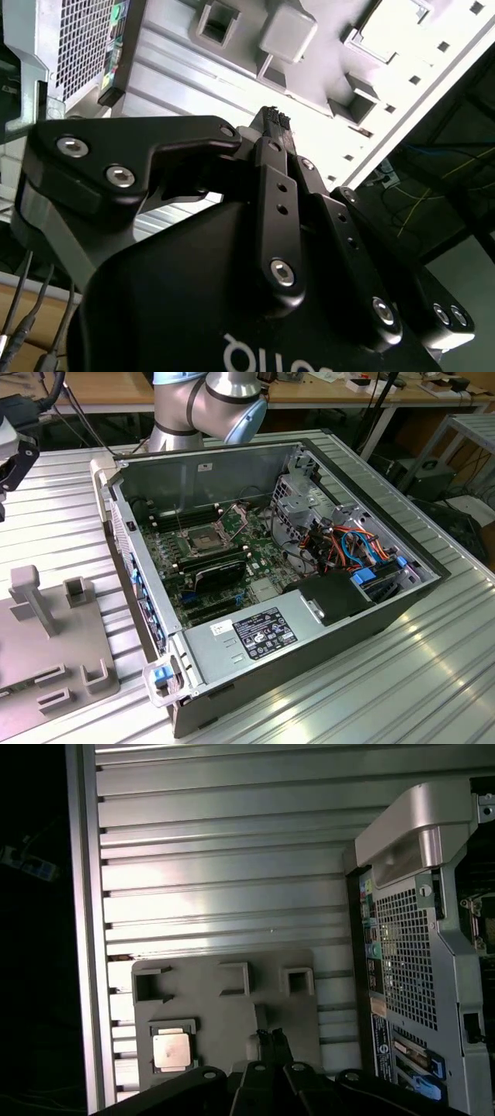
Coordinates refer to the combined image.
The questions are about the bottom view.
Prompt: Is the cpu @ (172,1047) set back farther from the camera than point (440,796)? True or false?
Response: true

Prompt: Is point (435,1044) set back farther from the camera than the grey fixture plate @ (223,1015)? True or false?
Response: false

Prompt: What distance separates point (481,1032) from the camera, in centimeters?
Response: about 20.1 centimeters

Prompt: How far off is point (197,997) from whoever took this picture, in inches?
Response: about 14.4 inches

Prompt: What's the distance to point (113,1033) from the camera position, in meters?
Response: about 0.373 meters

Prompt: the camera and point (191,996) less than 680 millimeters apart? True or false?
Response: true

